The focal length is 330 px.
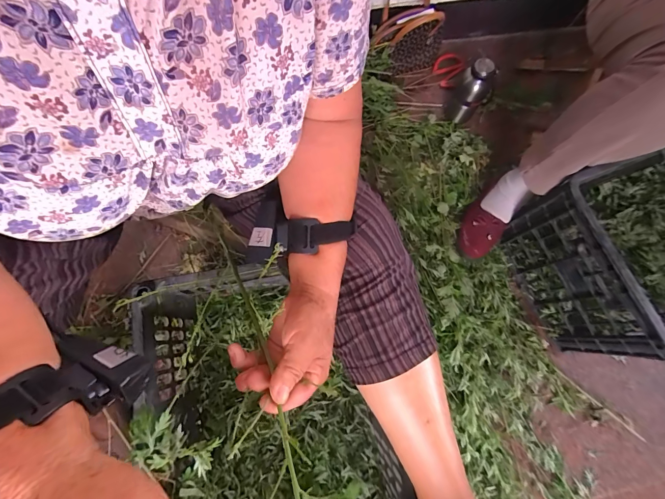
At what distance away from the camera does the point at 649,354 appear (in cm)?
51.9

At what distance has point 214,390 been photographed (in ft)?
1.901

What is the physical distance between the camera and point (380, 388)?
394mm

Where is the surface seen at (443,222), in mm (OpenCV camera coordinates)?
(253, -61, 741)

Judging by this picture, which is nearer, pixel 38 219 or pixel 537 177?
pixel 38 219

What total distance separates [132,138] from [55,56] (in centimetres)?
6.1

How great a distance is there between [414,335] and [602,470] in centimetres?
65.2

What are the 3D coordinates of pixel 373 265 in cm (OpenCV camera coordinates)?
(4.6, 1.7, 36.6)

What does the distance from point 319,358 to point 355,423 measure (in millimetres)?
398

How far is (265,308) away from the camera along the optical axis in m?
0.598

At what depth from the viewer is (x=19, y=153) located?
0.586 ft

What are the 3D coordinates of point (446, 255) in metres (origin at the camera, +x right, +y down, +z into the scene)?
(0.254, 0.013, 0.726)

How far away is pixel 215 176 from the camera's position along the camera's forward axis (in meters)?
0.262

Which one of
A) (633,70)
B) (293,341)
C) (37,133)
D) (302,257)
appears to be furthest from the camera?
(633,70)

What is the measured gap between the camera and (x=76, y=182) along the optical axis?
214 mm

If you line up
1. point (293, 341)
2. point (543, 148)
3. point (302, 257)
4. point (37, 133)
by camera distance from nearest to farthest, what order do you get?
point (37, 133) → point (293, 341) → point (302, 257) → point (543, 148)

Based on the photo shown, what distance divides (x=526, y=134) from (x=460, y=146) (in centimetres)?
23.0

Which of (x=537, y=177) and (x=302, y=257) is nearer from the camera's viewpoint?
(x=302, y=257)

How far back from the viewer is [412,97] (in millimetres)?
912

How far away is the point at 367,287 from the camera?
37.1 cm

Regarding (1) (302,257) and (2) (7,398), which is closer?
(2) (7,398)

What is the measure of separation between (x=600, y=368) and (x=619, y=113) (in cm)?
53.7

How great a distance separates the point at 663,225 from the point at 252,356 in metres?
0.874
